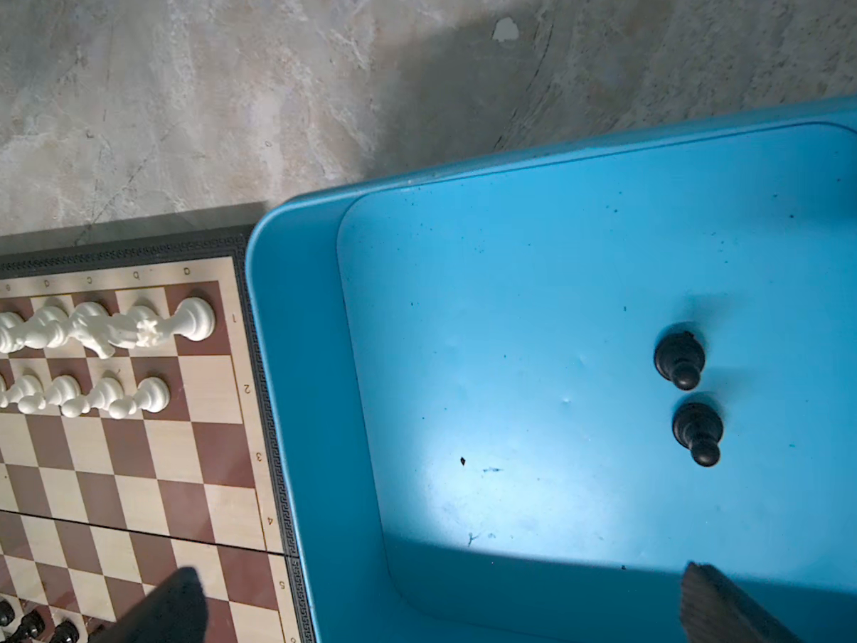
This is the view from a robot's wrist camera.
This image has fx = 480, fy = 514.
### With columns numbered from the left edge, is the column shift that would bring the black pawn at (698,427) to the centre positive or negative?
negative

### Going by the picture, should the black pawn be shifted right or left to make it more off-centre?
right

